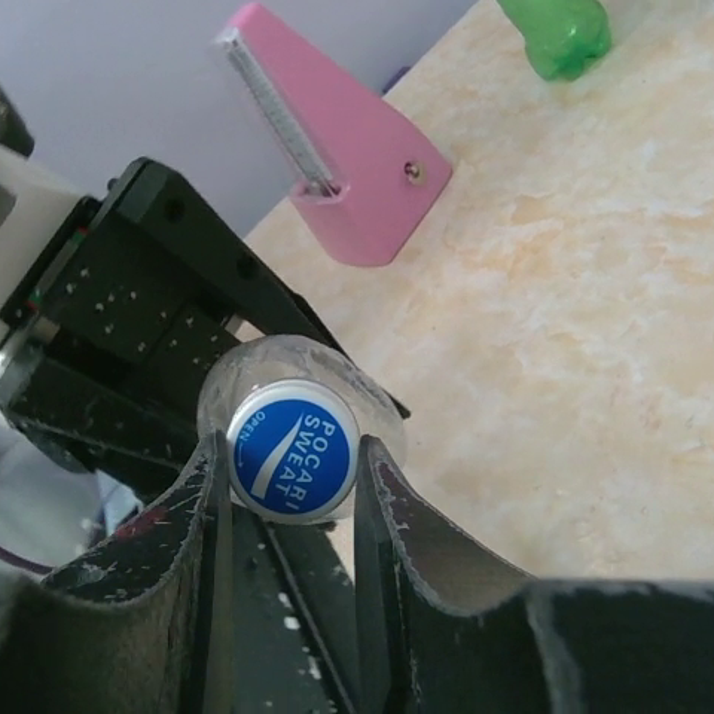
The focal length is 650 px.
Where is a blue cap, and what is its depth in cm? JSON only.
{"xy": [295, 427], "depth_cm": 13.4}
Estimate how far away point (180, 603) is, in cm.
6.7
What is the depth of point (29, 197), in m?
0.192
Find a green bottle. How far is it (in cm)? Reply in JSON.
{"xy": [580, 48], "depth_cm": 48.4}
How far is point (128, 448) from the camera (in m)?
0.216
